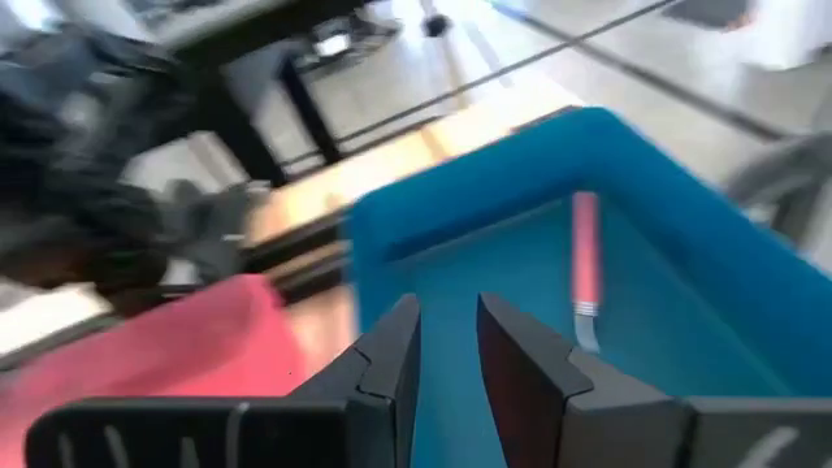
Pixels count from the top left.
Right or left: which way to slide the gripper toward the red-handled fork @ (584, 269)?
Answer:
right
Compute the distance along the gripper's forward axis from the finger tips to the red-handled fork @ (584, 269).
Answer:
5.0 inches
